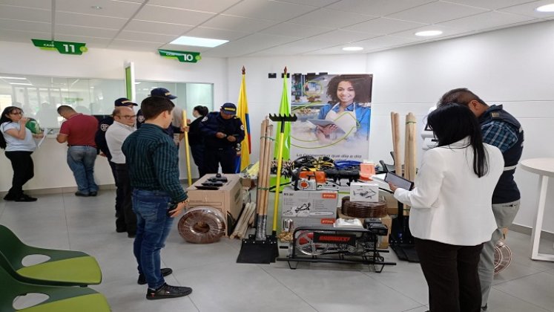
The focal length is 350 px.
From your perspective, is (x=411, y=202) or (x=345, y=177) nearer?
(x=411, y=202)

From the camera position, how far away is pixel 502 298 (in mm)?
2842

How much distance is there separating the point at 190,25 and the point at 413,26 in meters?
2.85

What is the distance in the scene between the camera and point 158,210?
8.15 feet

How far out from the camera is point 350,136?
19.8 feet

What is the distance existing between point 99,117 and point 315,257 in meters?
5.00

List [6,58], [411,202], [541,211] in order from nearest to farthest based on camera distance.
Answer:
1. [411,202]
2. [541,211]
3. [6,58]

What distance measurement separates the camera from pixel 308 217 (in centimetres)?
378

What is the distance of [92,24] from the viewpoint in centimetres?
442

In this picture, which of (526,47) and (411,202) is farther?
(526,47)

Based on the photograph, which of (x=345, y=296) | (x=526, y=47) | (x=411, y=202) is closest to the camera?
(x=411, y=202)

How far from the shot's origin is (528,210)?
443 centimetres

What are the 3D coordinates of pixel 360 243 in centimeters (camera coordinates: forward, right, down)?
(329, 79, 83)

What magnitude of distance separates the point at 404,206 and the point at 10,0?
455 cm

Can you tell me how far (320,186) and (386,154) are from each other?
10.4 ft

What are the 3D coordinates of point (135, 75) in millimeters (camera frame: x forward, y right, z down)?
(6477, -2640, -1500)

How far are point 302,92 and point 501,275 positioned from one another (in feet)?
13.1

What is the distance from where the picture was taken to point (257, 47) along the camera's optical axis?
5.94 meters

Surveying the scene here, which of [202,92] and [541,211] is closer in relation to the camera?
[541,211]

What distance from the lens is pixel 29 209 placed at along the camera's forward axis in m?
5.17

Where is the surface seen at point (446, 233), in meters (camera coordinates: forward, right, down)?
(1.78, 0.87, 0.40)

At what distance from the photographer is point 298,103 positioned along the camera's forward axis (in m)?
6.14

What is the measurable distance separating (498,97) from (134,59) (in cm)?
598
